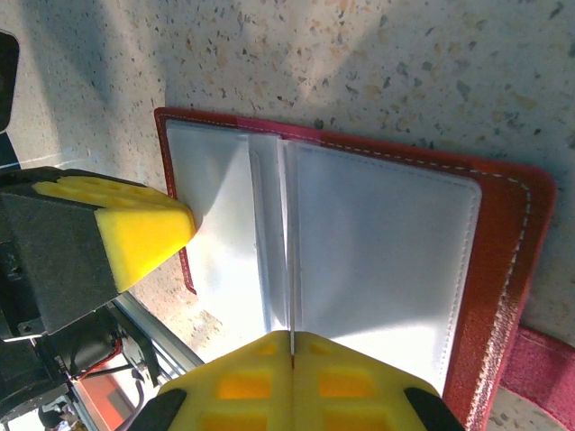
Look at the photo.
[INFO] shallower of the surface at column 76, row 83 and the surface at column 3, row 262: surface at column 3, row 262
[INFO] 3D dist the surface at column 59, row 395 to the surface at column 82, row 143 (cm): 27.6
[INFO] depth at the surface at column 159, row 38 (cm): 14.9
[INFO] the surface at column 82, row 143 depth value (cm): 27.5
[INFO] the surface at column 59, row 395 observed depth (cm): 36.9
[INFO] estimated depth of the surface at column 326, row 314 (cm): 12.6
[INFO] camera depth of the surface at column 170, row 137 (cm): 16.0
